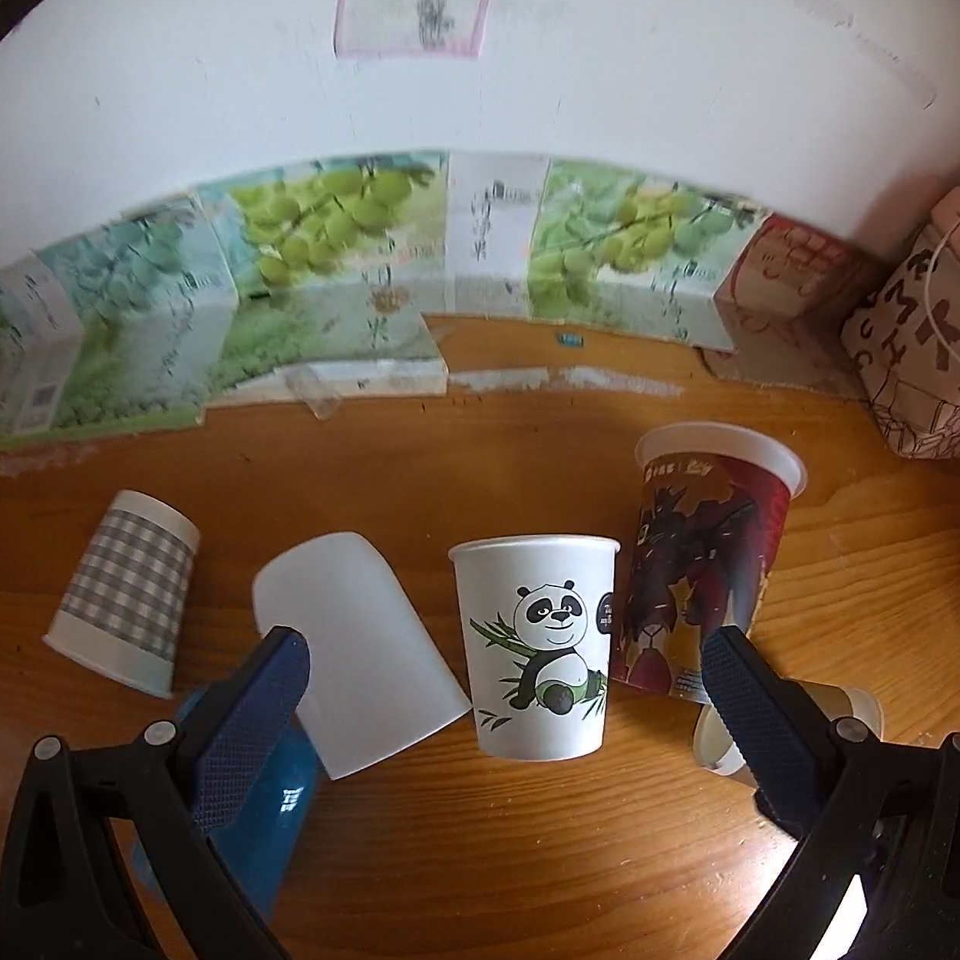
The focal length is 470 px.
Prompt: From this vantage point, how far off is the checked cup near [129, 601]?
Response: That's 15.1 centimeters.

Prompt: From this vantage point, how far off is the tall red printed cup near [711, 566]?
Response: That's 17.6 centimeters.

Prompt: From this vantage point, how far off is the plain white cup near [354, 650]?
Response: That's 16.2 centimeters.

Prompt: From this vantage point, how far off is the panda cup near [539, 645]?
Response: That's 16.2 centimeters.

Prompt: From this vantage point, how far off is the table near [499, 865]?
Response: That's 17.6 centimeters.

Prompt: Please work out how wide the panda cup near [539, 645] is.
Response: Around 5.6 centimeters, I'd say.

